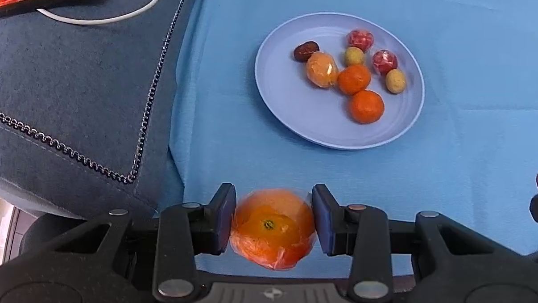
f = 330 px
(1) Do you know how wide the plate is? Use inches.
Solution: Something like 7.8 inches.
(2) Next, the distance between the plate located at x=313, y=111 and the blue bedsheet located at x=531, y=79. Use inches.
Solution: Around 14.3 inches, point to point.
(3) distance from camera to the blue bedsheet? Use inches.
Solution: The camera is 15.8 inches from the blue bedsheet.
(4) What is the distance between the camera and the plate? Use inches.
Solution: Estimated at 14.3 inches.
